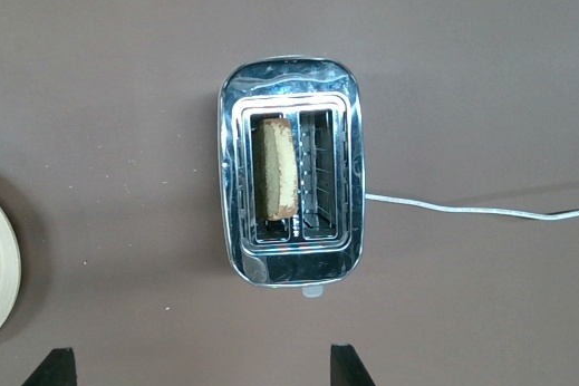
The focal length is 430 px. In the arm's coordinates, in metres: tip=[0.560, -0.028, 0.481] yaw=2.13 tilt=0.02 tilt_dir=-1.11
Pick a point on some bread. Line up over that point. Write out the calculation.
Bread: pixel (272, 142)
Going straight down, the gripper lands at: (226, 219)
Offset right in the image ≈ 0.048 m
Offset up in the image ≈ 0.082 m
Image right, in the arm's axes = (cos(yaw), sin(yaw)) = (cos(2.13), sin(2.13)) = (-0.531, 0.848)
Image up, in the arm's axes = (-sin(yaw), cos(yaw)) = (-0.848, -0.531)
Move = offset right × image right + offset up × image up = 0.048 × (-0.531, 0.848) + 0.082 × (-0.848, -0.531) = (-0.095, -0.003) m
Goal = tip + move = (0.560, -0.028) + (-0.095, -0.003) = (0.465, -0.031) m
Length of the move = √((-0.095)² + (-0.003)²) = 0.095 m
Lined up before the move (within 0.02 m)? 0.095 ≥ 0.02, so no
